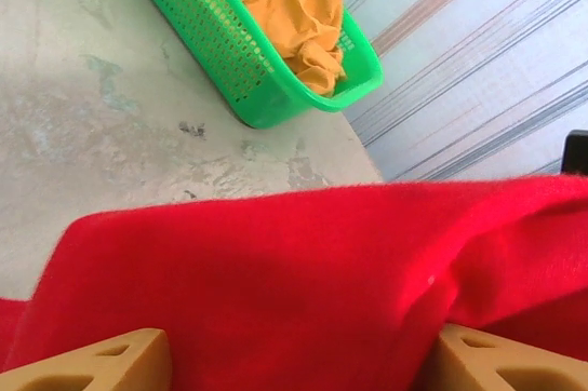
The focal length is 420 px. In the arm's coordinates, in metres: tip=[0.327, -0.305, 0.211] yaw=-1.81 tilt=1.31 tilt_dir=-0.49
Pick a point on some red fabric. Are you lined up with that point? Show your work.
Red fabric: pixel (303, 306)
Going straight down, the gripper lands at: (291, 343)
Offset right in the image ≈ -0.008 m, ignoring height (the point only appears right of the landing spot because of the viewpoint)
Offset up in the image ≈ 0.001 m
Image right, in the arm's axes = (cos(yaw), sin(yaw)) = (cos(-1.81), sin(-1.81)) = (-0.237, -0.972)
Image up, in the arm's axes = (-sin(yaw), cos(yaw)) = (0.972, -0.237)
Move = offset right × image right + offset up × image up = -0.008 × (-0.237, -0.972) + 0.001 × (0.972, -0.237) = (0.003, 0.008) m
Goal = tip + move = (0.327, -0.305) + (0.003, 0.008) = (0.330, -0.297) m
Distance to move = √(0.003² + 0.008²) = 0.009 m
Lined up (within 0.02 m)? 0.009 < 0.02, so yes
